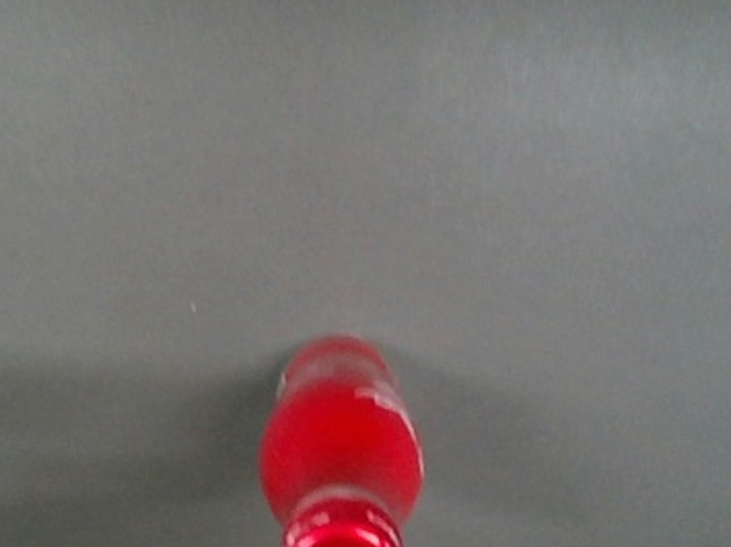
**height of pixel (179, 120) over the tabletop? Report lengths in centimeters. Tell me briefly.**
Measured up from the tabletop, pixel (179, 120) is at 0cm.

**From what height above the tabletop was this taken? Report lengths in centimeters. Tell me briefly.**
The lens's height over the tabletop is 35cm.

